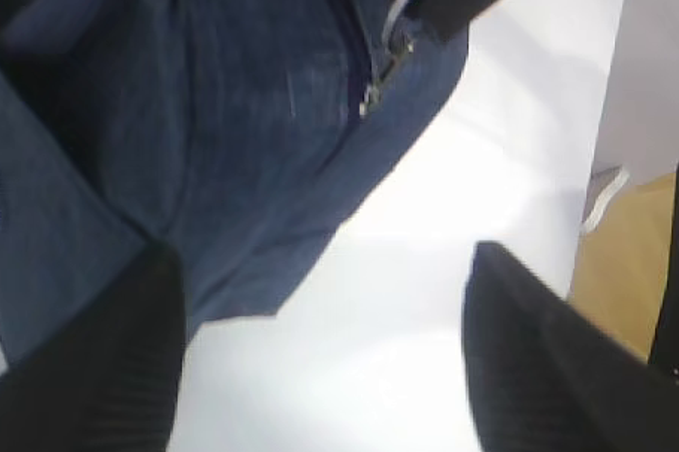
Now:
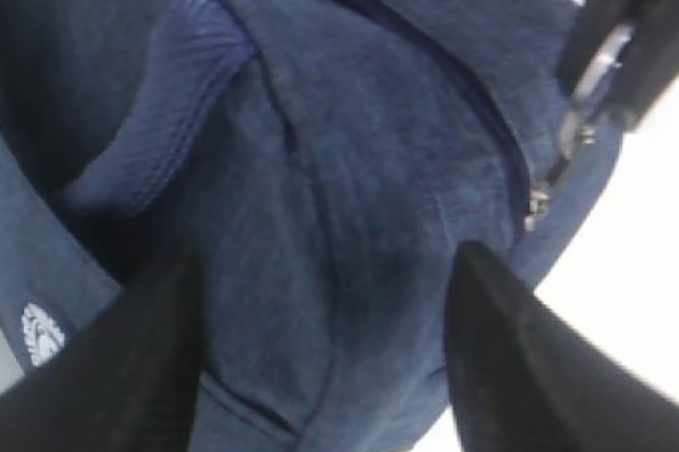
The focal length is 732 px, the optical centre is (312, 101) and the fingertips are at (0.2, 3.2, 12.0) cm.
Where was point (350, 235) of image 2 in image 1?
[210, 84]
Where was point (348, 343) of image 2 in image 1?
[198, 167]
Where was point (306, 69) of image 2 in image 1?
out of view
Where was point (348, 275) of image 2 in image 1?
[203, 113]
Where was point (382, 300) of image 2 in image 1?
[229, 139]
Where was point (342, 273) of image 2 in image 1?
[199, 112]
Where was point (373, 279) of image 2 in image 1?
[223, 121]
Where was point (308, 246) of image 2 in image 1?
[175, 88]
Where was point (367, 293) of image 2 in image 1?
[217, 130]
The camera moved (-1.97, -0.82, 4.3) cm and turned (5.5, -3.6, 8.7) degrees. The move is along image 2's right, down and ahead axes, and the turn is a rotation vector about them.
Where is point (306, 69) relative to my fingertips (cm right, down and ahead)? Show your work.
In image 1: out of view, so can't triangulate
Estimated depth ≈ 13.1 cm
Right of the camera = (x - centre x) × depth / focal length = (306 - 312) × 13.1 / 732 = -0.1 cm
Down from the camera = (y - centre y) × depth / focal length = (69 - 101) × 13.1 / 732 = -0.6 cm
Offset = (right, down, depth) - fingertips = (-0.1, -0.6, 13.1) - (0.2, 3.2, 12.0) = (-0.3, -3.8, 1.1) cm
Between the fingers? no
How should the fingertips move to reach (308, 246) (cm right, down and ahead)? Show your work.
In image 1: (175, 88)
Lens distortion: small
With the camera's turn undone = (175, 88) rotated by (-5.5, 3.6, -8.7) degrees = (226, 175)
Disparity in x = 226 - 308 = -82 px
Pixels from centre = 226 - 312 = -86 px
Depth = (focal length × move right - pixels from centre × move ahead) / disparity = (732 × (-1.97) - (-86) × 4.3) / (-82) = (-1442.04 - (-369.8)) / (-82) = -1072.24 / (-82) = 13.1 cm
Right of the camera = (x - centre x) × depth / focal length = (308 - 312) × 13.1 / 732 = -0.1 cm
Down from the camera = (y - centre y) × depth / focal length = (246 - 101) × 13.1 / 732 = 2.6 cm
Offset = (right, down, depth) - fingertips = (-0.1, 2.6, 13.1) - (0.2, 3.2, 12.0) = (-0.3, -0.6, 1.1) cm
Between the fingers? maybe
